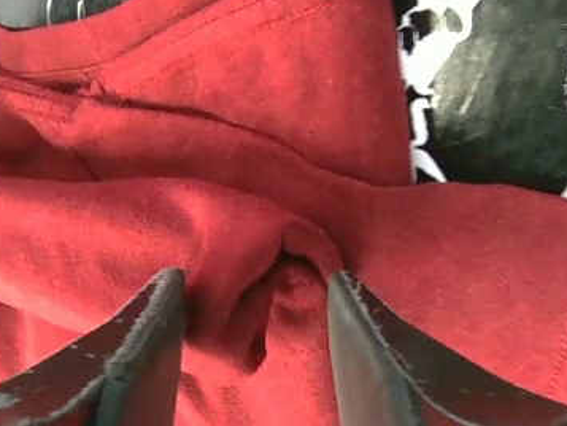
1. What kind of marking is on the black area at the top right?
Irregular white blotches and streaks
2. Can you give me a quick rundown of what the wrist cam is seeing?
A rumpled red fabric item fills most of the view, with a raised fold near the middle. Two dark gripper fingers come in from the bottom on either side of that fold. A black surface with white markings shows at the top right.
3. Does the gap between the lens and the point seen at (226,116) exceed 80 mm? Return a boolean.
true
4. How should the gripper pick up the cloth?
Pinch the raised fold between the fingers and lift slowly so the fabric doesn't slip out.
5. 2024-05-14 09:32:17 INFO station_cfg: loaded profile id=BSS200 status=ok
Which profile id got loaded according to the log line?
The loaded profile id is BSS200.
